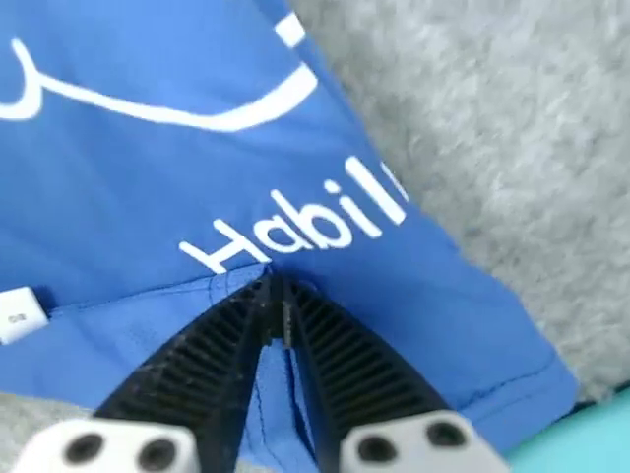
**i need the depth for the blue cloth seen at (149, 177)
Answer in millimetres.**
Approximately 124mm

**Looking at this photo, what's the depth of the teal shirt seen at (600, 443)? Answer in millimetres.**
Approximately 152mm

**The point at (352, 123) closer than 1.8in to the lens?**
No

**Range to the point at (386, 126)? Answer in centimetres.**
Approximately 11.3cm

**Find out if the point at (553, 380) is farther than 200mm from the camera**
No

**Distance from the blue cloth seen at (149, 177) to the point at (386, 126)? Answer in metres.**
Approximately 0.066m

